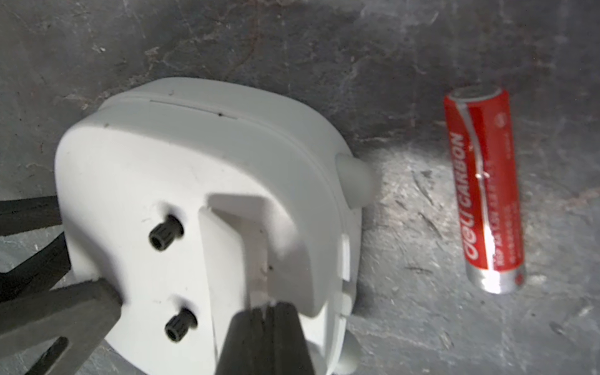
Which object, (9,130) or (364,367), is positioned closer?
(364,367)

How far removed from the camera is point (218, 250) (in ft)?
0.35

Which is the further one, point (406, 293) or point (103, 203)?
point (406, 293)

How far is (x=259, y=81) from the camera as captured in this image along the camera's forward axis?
0.417 ft

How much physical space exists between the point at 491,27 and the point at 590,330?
80 millimetres

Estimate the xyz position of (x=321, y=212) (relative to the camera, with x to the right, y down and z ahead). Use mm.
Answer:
(5, 5, 106)

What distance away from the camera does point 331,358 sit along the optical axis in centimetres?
13.1

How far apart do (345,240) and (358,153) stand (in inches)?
0.98

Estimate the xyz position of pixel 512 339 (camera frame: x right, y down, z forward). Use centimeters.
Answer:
(6.0, 3.9, 13.6)

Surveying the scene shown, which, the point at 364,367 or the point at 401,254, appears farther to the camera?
the point at 364,367

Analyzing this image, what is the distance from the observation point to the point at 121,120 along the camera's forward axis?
111mm

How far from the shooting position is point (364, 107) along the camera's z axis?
0.390ft

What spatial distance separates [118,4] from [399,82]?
9.8 cm

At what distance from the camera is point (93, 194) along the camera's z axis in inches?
4.85

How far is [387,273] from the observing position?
5.61 inches

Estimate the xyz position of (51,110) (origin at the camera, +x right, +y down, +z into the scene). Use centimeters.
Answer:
(-11.0, -3.1, 17.3)

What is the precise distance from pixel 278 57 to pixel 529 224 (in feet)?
0.26

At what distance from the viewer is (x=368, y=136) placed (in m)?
0.12

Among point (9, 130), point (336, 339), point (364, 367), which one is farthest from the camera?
point (9, 130)

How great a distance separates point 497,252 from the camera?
110 mm

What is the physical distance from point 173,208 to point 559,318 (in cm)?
10.7

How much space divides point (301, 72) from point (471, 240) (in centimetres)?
6.0

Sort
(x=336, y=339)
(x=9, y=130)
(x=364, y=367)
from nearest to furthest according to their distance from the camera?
1. (x=336, y=339)
2. (x=364, y=367)
3. (x=9, y=130)
